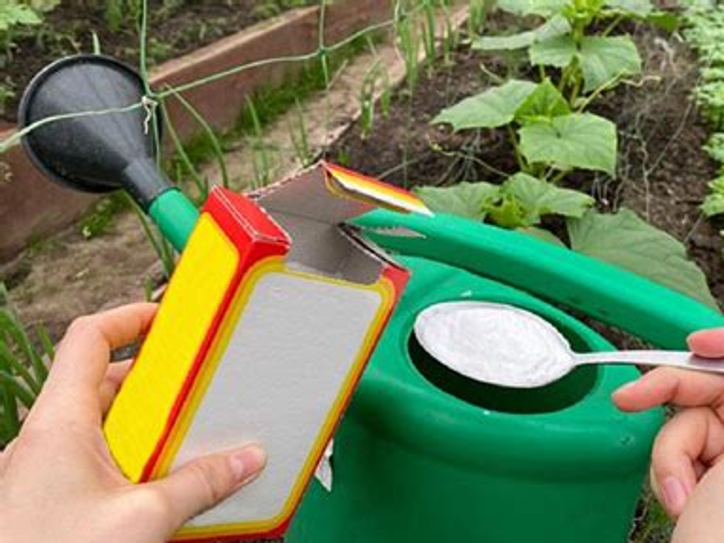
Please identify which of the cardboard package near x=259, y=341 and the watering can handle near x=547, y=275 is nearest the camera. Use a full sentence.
Looking at the cardboard package near x=259, y=341 and the watering can handle near x=547, y=275, what sits nearer the lens is the cardboard package.
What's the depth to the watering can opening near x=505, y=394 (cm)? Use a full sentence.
The depth of the watering can opening near x=505, y=394 is 70.0 cm.
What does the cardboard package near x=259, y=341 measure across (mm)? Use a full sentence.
The real-world width of the cardboard package near x=259, y=341 is close to 86 mm.
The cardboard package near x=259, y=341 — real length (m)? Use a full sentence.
The estimated length of the cardboard package near x=259, y=341 is 0.166 m.
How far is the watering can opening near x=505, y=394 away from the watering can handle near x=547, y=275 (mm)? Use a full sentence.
Measured point to point, the watering can opening near x=505, y=394 and the watering can handle near x=547, y=275 are 67 mm apart.
